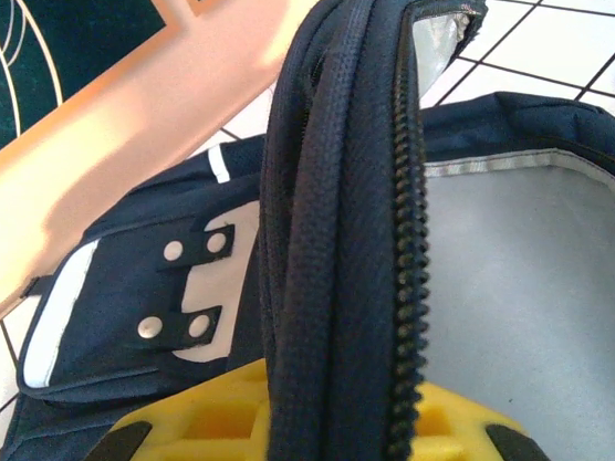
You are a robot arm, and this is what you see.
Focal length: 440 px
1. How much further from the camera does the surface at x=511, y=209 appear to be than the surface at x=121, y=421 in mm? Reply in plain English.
It's 204 mm deeper.
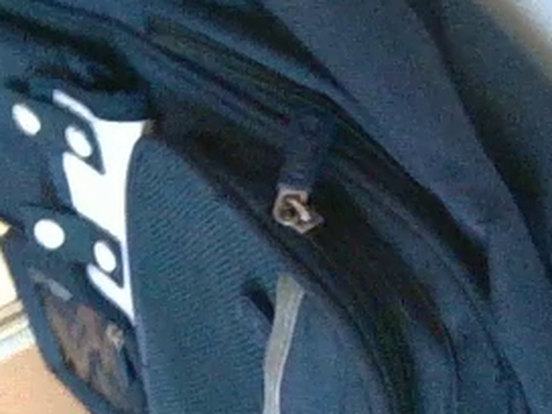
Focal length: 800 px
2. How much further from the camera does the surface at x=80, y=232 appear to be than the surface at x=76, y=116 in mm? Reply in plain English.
It's 61 mm deeper.
